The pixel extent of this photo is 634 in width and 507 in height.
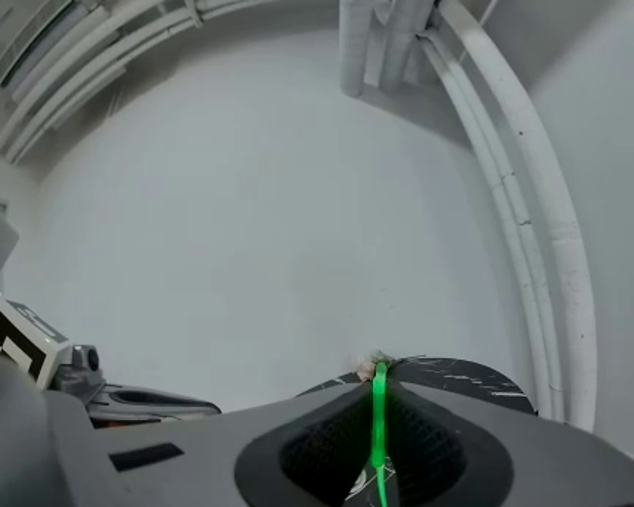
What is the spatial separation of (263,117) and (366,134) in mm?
556

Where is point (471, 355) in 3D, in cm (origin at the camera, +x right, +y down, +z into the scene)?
(70.1, 48.6, 81.3)

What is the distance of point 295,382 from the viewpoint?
0.910 metres

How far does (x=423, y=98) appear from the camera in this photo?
3.521ft

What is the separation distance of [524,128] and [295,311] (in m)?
1.053

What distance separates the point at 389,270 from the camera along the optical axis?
93.2 cm

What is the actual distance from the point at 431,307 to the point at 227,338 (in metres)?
0.925

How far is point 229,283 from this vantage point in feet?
3.329

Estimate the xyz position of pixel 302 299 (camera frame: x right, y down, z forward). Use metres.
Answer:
(-0.063, 0.197, 0.960)

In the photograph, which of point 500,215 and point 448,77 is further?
point 448,77

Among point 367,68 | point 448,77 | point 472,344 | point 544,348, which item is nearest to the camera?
point 544,348

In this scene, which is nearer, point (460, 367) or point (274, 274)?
point (460, 367)

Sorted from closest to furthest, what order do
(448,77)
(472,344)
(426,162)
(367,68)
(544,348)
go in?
(544,348) < (448,77) < (472,344) < (426,162) < (367,68)

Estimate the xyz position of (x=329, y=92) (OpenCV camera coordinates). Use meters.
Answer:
(0.026, -0.902, 1.134)

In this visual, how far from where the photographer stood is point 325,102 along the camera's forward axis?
1.122 meters

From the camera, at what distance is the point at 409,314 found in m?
0.889

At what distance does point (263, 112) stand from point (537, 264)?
4.696ft

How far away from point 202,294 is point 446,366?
1.056 meters

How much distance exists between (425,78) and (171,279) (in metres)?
1.764

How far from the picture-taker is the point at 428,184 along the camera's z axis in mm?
978

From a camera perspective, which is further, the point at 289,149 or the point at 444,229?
the point at 289,149

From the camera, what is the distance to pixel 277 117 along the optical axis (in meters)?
1.132

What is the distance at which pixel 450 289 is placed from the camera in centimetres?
88.1
